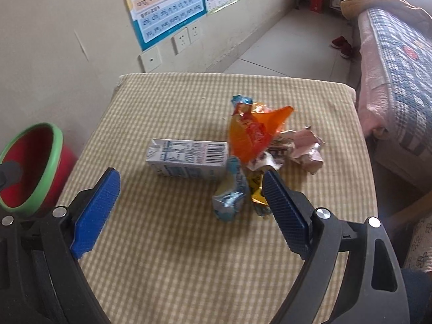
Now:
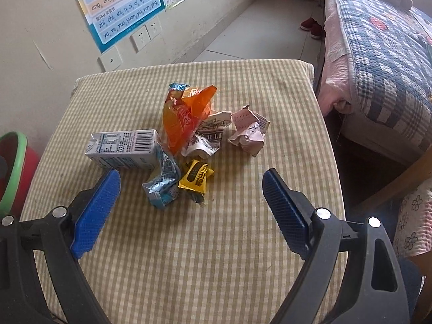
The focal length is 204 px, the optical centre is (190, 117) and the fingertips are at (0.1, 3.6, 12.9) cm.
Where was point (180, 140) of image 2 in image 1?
[249, 155]
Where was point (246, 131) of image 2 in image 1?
[309, 150]
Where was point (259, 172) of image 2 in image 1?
[314, 190]
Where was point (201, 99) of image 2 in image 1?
[276, 118]
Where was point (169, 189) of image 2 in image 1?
[236, 202]
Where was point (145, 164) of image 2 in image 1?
[211, 176]
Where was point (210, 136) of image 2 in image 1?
[274, 152]
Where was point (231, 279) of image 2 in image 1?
[284, 287]
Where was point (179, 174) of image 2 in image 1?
[247, 188]
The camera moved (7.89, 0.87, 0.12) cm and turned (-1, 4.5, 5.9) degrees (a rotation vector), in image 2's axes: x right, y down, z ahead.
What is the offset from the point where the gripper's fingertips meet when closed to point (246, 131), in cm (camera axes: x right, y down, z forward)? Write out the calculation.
In image 1: (309, 150)
Lens distortion: too large to triangulate
Depth ≈ 26.5 cm
Right of the camera = (x - centre x) · depth / focal length = (246 - 190) · 26.5 / 204 = 7.3 cm
Down from the camera = (y - centre y) · depth / focal length = (131 - 117) · 26.5 / 204 = 1.8 cm
Offset = (right, down, depth) - fingertips = (7.3, 1.8, 26.5) - (0.1, 3.6, 12.9) = (7.2, -1.8, 13.6) cm
Between the fingers? no
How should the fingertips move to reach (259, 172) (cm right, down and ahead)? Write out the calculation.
In image 1: (314, 190)
Lens distortion: too large to triangulate
Depth ≈ 26.3 cm
Right of the camera ≈ 9.4 cm
Down from the camera ≈ 7.6 cm
Offset = (right, down, depth) - fingertips = (9.4, 7.6, 26.3) - (0.1, 3.6, 12.9) = (9.3, 4.0, 13.4) cm
Between the fingers? no
